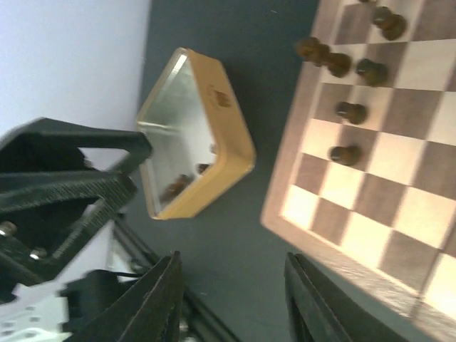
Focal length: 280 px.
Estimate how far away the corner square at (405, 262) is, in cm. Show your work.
Real size ≈ 2.9 cm
Edge pixels: (398, 279), (416, 240)
Size in the image = sqrt((416 - 398)^2 + (279 - 240)^2) = 43 px
Depth = focal length * real size / size in the image = 280 * 2.9 / 43 = 18.9 cm
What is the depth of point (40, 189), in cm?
12.9
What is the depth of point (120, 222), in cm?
67.9
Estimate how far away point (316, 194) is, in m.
0.234
